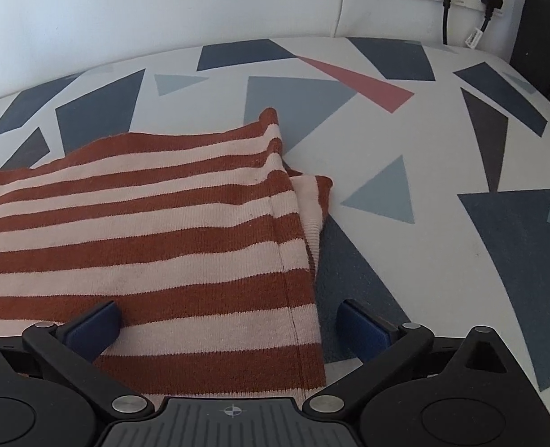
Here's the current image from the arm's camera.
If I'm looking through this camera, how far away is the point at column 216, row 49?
357 mm
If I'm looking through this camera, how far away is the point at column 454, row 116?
269 mm
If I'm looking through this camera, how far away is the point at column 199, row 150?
217 mm
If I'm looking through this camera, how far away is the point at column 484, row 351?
77 mm
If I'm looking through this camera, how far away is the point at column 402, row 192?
210 mm
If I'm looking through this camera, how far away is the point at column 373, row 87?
294 mm
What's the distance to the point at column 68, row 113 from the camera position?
287 mm
